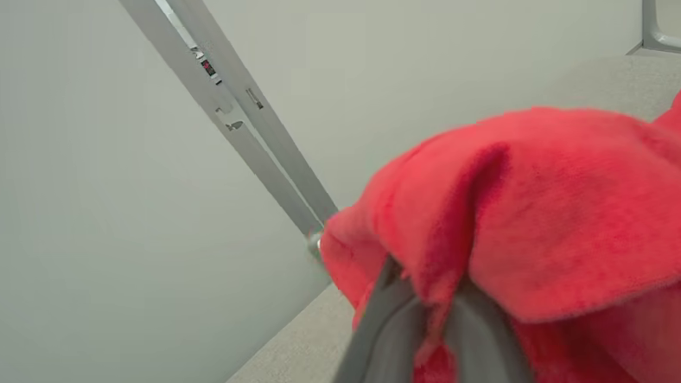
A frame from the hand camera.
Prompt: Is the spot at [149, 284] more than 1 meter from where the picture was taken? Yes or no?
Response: no

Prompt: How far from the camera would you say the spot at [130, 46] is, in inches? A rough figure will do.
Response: 21 inches

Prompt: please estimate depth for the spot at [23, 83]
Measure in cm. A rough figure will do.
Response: 50 centimeters

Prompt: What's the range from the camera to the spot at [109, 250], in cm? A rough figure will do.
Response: 59 centimeters

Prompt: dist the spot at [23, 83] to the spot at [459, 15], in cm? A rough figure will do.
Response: 62 centimeters

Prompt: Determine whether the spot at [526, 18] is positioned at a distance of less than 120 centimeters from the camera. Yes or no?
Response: yes

